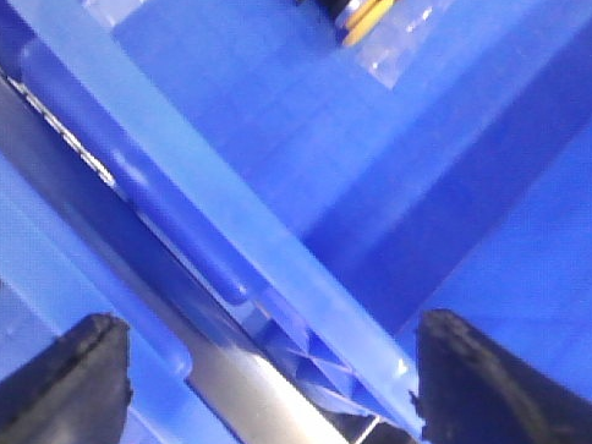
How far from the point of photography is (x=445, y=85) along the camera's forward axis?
0.392 meters

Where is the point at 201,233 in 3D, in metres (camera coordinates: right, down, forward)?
(-0.030, 0.004, 0.191)

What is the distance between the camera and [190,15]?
0.343 meters

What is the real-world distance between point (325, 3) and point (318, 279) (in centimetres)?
23.5

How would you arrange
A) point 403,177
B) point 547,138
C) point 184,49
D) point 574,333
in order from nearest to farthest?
point 574,333 < point 184,49 < point 403,177 < point 547,138

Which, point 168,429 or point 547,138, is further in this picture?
point 547,138

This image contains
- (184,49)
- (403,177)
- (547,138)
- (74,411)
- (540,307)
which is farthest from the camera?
(547,138)

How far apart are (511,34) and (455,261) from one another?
0.527ft

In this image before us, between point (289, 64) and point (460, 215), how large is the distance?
0.464 ft

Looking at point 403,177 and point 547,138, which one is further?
point 547,138

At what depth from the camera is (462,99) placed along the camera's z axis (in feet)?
1.292

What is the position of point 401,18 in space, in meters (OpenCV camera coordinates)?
(0.068, -0.131, 0.389)

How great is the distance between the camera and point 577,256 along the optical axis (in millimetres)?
282

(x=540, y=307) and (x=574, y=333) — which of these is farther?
(x=540, y=307)

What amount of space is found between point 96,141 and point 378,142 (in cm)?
21.8

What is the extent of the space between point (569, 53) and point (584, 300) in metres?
0.235

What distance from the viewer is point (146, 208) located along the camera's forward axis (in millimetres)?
196

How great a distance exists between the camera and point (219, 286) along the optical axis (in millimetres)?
202

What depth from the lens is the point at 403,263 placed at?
1.196 ft

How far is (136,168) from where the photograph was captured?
187mm

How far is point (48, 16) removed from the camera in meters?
0.177

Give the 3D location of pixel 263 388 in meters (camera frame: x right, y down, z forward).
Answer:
(-0.017, 0.089, 0.321)

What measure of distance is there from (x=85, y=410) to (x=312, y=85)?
0.295 meters
